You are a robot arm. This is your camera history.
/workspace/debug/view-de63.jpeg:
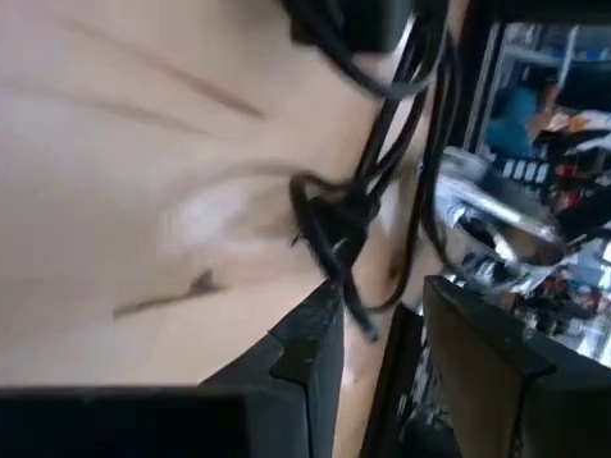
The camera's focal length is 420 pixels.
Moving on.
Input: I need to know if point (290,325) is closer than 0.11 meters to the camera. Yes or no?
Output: Yes
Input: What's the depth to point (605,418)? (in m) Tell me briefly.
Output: From the lens, point (605,418) is about 0.041 meters away.
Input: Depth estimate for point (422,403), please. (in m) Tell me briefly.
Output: The picture puts point (422,403) at a depth of 0.324 meters.
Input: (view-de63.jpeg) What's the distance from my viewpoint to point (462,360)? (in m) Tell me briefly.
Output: The camera sees point (462,360) at a depth of 0.078 meters.
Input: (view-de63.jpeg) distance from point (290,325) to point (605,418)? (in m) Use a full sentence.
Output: Measured in 3D, the distance from point (290,325) to point (605,418) is 0.049 meters.
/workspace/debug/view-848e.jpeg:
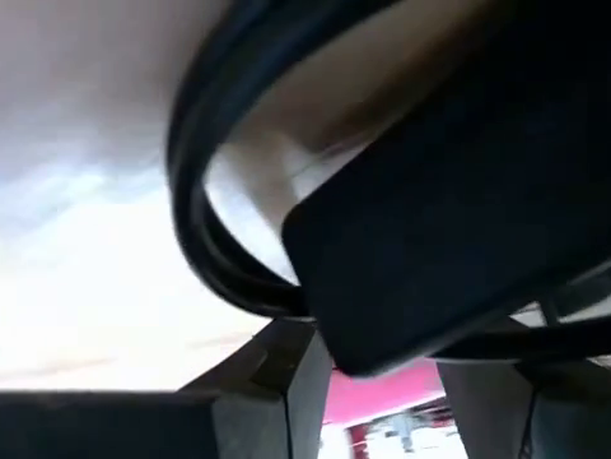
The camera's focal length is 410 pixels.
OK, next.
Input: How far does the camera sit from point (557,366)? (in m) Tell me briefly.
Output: The picture puts point (557,366) at a depth of 0.059 meters.
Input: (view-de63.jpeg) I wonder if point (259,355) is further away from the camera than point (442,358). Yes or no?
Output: No
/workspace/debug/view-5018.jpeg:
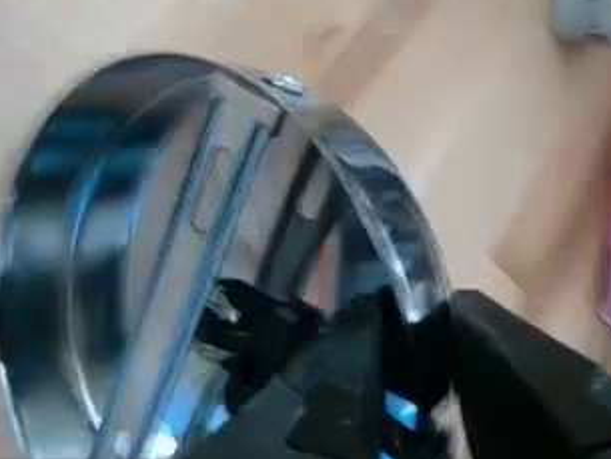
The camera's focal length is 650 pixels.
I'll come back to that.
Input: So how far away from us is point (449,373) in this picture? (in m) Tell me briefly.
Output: The distance from the camera to point (449,373) is 0.102 meters.
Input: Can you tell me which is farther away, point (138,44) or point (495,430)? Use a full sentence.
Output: Depth comparison of point (138,44) and point (495,430): the farther is point (138,44).
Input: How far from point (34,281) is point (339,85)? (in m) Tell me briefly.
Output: Point (339,85) and point (34,281) sit about 0.099 meters from each other.
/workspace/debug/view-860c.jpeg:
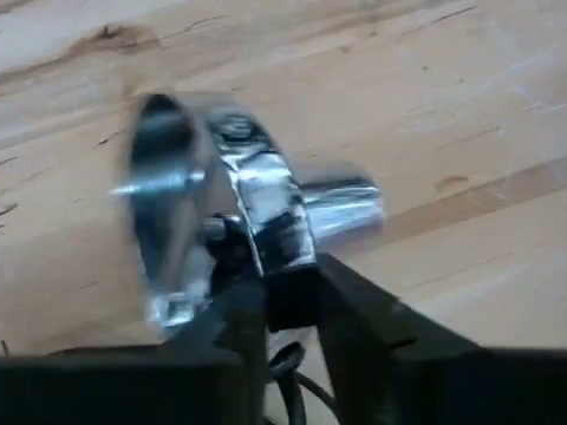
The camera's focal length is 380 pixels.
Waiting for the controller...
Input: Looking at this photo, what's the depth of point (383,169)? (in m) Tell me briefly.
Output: Looking through the camera, point (383,169) is about 0.193 meters away.
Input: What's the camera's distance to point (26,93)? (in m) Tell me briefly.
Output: Measured from the camera, point (26,93) is 0.169 meters away.
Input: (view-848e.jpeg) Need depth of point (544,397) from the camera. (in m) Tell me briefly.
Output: Point (544,397) appears at a camera distance of 0.054 meters.
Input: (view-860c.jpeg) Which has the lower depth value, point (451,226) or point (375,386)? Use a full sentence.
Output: Of point (451,226) and point (375,386), the lower depth value goes to point (375,386).
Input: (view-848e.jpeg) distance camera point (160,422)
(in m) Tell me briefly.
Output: In camera coordinates, point (160,422) has a depth of 0.036 meters.
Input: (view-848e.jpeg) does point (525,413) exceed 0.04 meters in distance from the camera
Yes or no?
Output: Yes
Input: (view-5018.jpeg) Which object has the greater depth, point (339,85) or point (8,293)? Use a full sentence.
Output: Between point (339,85) and point (8,293), the one lying at greater depth is point (339,85).
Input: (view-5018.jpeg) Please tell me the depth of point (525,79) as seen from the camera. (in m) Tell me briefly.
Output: Point (525,79) is at a depth of 0.231 meters.
